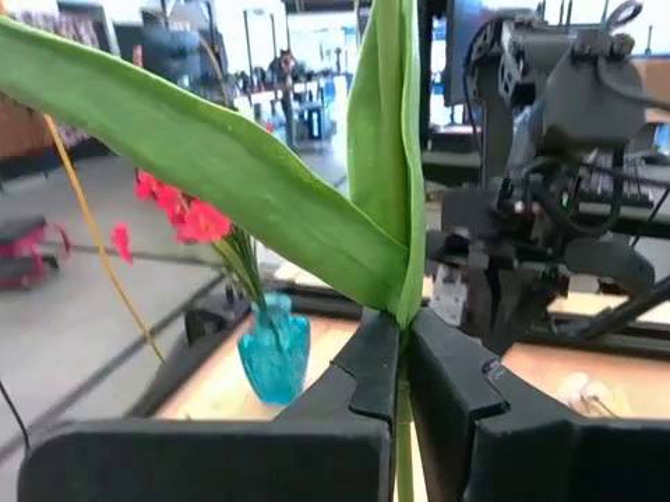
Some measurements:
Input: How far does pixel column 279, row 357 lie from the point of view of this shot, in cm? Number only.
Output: 51.2
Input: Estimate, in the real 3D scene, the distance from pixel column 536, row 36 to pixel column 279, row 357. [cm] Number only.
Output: 40.8
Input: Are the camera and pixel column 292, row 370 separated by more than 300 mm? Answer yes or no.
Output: Yes.
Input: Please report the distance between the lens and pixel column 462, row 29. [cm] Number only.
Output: 100.4
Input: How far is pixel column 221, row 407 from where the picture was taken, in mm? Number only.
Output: 547
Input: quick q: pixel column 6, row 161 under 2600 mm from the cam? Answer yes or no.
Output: No.
